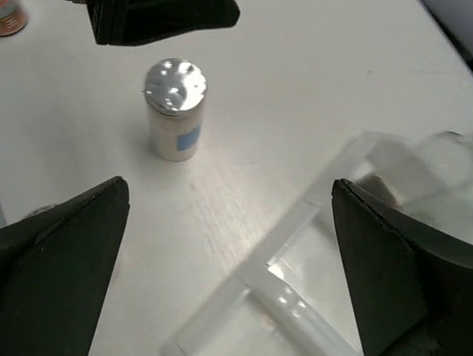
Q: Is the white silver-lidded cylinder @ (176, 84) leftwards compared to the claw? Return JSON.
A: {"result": true}
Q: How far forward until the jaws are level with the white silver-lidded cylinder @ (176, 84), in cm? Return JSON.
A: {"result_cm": 18.6}
